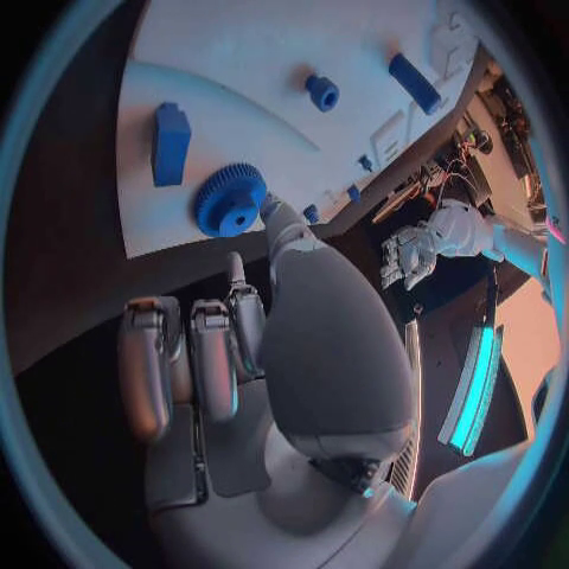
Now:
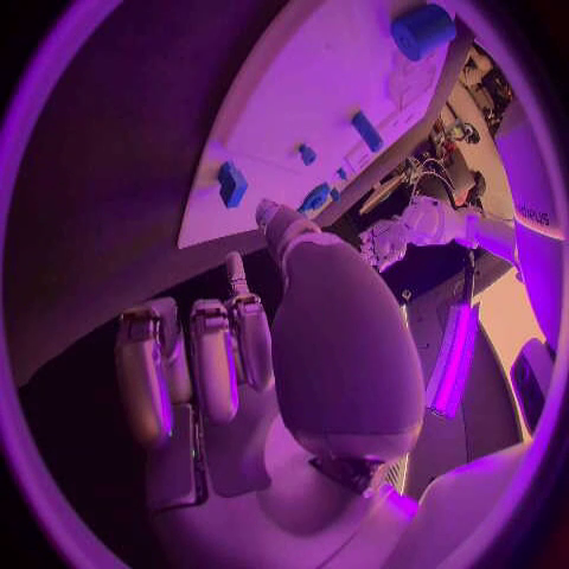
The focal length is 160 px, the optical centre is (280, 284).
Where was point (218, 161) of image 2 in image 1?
[149, 105]
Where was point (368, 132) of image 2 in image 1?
[416, 82]
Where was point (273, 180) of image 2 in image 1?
[266, 154]
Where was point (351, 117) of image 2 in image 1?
[389, 60]
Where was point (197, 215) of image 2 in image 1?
[140, 208]
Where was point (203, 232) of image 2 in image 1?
[161, 236]
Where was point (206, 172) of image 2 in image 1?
[130, 129]
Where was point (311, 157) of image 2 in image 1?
[327, 94]
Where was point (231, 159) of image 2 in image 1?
[176, 100]
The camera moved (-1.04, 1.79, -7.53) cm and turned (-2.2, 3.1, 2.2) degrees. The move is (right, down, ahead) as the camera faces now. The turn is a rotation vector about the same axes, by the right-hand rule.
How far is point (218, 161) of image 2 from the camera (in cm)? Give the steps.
Same point in image 1: (149, 105)
Lens distortion: too large to triangulate
Depth ~ 10.7 cm
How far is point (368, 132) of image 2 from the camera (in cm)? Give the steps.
Same point in image 1: (416, 82)
Lens distortion: too large to triangulate
Depth ~ 11.9 cm
